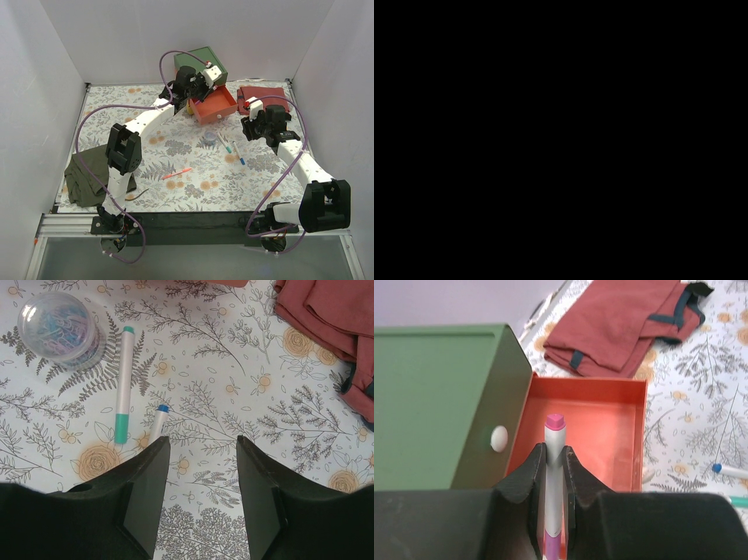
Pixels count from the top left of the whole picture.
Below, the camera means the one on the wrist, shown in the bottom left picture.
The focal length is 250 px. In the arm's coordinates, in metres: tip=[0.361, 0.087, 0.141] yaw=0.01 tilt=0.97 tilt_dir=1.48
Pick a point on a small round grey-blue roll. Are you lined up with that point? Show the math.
Small round grey-blue roll: at (60, 330)
Spot straight below the gripper: (187, 437)
Error right in the picture ≈ -0.114 m
Error up in the picture ≈ 0.093 m
Picture right, in the arm's axes = (cos(yaw), sin(yaw)) = (cos(0.01), sin(0.01)) = (1.000, 0.010)
Picture up, in the arm's axes = (-sin(yaw), cos(yaw)) = (-0.010, 1.000)
Move = error right × picture right + error up × picture up = -0.114 × (1.000, 0.010) + 0.093 × (-0.010, 1.000) = (-0.115, 0.092) m
Goal = tip + move = (0.361, 0.087) + (-0.115, 0.092) = (0.246, 0.179) m
Length of the move = √((-0.115)² + 0.092²) = 0.147 m
Lined up (within 0.02 m)? 0.147 ≥ 0.02, so no
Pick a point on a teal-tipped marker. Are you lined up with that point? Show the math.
Teal-tipped marker: at (122, 384)
Spot straight below the gripper: (187, 437)
Error right in the picture ≈ -0.068 m
Error up in the picture ≈ 0.056 m
Picture right, in the arm's axes = (cos(yaw), sin(yaw)) = (cos(0.01), sin(0.01)) = (1.000, 0.010)
Picture up, in the arm's axes = (-sin(yaw), cos(yaw)) = (-0.010, 1.000)
Move = error right × picture right + error up × picture up = -0.068 × (1.000, 0.010) + 0.056 × (-0.010, 1.000) = (-0.069, 0.055) m
Goal = tip + move = (0.361, 0.087) + (-0.069, 0.055) = (0.292, 0.142) m
Length of the move = √((-0.069)² + 0.055²) = 0.088 m
Lined up (within 0.02 m)? 0.088 ≥ 0.02, so no
